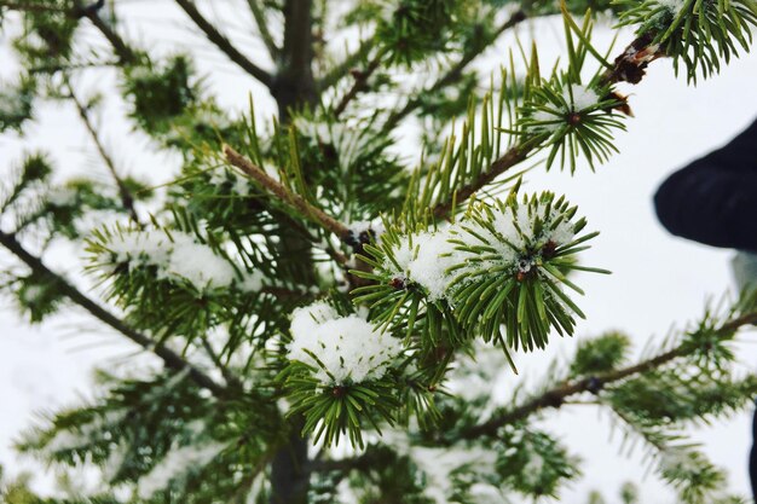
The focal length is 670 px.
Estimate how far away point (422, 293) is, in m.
0.289
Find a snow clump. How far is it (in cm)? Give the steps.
Location: (178, 259)
Endpoints: (111, 239), (259, 284)
Span in the image = √((259 − 111)² + (284 − 239)²) = 155 px
Real span ≈ 8.8 cm
Depth = focal length × real span / span in the image = 670 × 8.8 / 155 = 38.0 cm
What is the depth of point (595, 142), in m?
0.303
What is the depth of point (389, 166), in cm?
47.2
